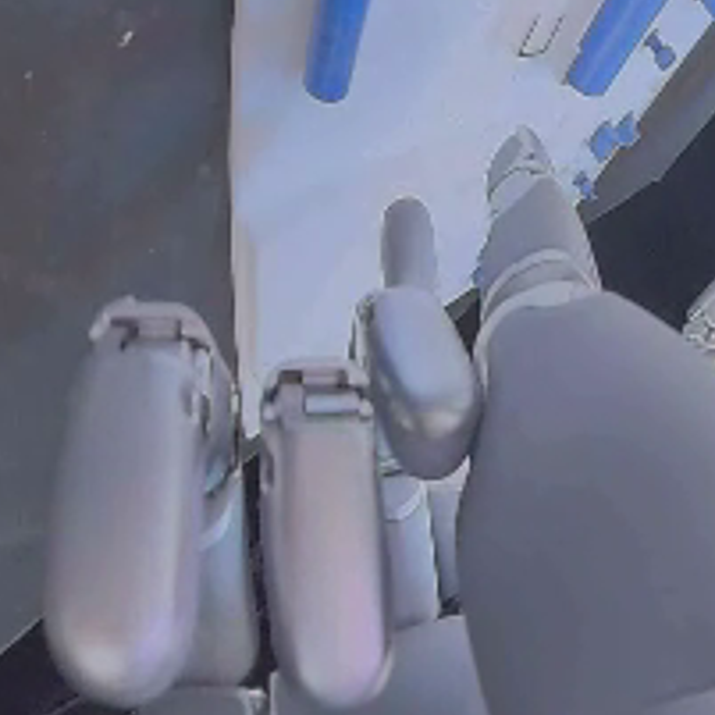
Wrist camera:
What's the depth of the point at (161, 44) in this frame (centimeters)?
11.4 centimeters.

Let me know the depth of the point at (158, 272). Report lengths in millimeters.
179 millimeters.

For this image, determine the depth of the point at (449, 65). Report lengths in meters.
0.175 meters.

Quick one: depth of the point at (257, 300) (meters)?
0.229 meters.

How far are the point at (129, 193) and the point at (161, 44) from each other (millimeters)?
43 millimeters.

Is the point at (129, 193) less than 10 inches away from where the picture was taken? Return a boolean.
True

